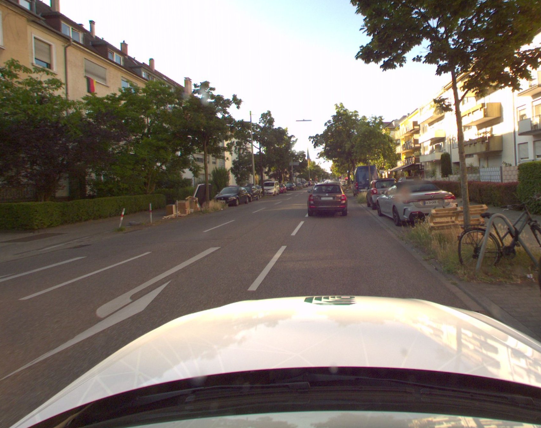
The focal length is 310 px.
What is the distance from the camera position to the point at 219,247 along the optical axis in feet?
26.2

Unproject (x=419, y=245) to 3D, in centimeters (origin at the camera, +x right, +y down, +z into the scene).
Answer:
(332, 71, 653)

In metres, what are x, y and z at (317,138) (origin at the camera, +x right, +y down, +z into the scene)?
(5.99, -9.30, 37.38)

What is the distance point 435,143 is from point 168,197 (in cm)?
3309

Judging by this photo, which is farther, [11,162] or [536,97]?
[536,97]

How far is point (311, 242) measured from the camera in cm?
772

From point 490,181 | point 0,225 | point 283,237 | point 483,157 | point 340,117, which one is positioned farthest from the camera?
point 340,117

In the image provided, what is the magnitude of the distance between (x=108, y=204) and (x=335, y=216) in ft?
37.9

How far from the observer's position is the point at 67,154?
1377 centimetres

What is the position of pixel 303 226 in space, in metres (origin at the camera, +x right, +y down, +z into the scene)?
(1.21, 0.41, 10.61)

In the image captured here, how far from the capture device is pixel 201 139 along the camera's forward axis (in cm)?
2210

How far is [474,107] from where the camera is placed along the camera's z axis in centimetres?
2344

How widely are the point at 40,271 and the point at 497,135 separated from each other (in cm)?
2828

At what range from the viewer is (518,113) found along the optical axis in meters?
19.9

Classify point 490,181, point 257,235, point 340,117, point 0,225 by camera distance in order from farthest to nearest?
point 340,117, point 0,225, point 490,181, point 257,235

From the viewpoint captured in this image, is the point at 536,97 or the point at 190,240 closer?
the point at 190,240

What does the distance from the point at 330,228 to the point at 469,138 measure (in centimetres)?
2283

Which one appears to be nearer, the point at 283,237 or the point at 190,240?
the point at 283,237

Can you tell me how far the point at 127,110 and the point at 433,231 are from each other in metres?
18.8

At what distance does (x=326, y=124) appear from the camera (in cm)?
3868

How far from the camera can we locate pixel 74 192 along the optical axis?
23.2m

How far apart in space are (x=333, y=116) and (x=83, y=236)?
28970 mm

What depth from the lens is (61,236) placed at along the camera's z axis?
1264cm
